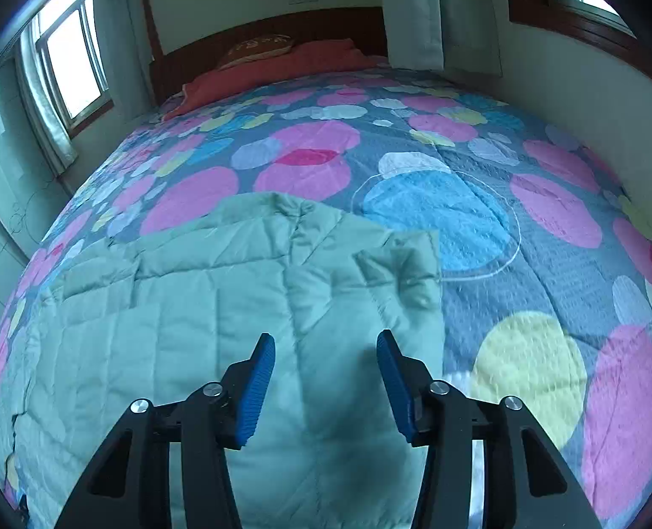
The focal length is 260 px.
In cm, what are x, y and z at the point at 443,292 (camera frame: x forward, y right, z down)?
(17.1, 8.3, 1.9)

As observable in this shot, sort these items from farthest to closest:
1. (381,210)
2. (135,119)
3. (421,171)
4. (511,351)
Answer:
(135,119), (421,171), (381,210), (511,351)

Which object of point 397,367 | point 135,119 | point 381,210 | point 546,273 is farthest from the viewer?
point 135,119

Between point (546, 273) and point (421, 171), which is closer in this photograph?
point (546, 273)

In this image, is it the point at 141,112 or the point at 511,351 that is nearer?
the point at 511,351

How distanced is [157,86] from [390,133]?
1638mm

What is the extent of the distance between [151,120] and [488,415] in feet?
5.258

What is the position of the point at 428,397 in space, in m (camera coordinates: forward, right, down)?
(0.069, 0.032, 0.041)

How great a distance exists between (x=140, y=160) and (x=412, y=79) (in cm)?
87.1

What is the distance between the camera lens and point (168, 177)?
387 millimetres

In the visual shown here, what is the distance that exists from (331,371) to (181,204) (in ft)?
0.987

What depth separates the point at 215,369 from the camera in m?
0.142

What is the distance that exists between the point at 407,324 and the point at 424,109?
483 mm

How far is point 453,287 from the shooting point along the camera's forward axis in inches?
6.73

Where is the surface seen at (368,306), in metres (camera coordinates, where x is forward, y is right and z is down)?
(0.145, 0.024, 0.023)

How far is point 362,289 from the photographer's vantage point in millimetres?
152

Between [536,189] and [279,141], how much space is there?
371 millimetres

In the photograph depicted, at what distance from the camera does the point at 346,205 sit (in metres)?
0.250

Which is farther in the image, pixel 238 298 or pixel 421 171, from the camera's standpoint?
pixel 421 171

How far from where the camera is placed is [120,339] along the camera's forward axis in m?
0.156

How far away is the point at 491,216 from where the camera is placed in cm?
20.9

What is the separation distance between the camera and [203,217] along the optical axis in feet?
0.830

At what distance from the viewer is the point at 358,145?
1.074 feet
